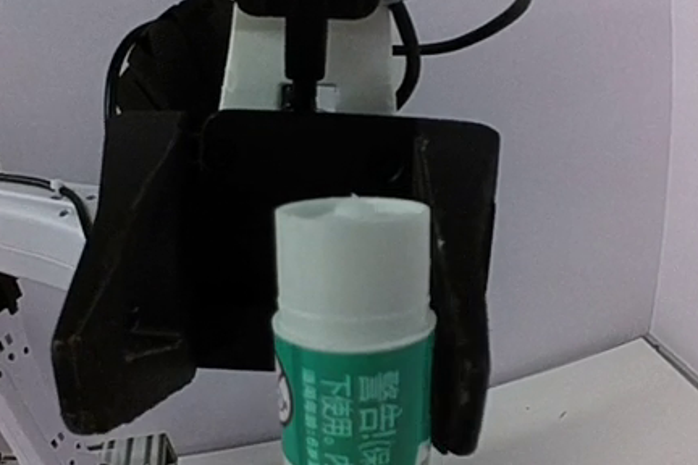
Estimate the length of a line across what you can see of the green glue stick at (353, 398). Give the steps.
True span ≈ 1.9 cm
Edges: (280, 398), (430, 398)
Span in the image = 430 − 280 = 150 px
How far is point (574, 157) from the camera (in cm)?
66.6
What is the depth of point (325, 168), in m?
0.134
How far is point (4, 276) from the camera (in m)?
0.373
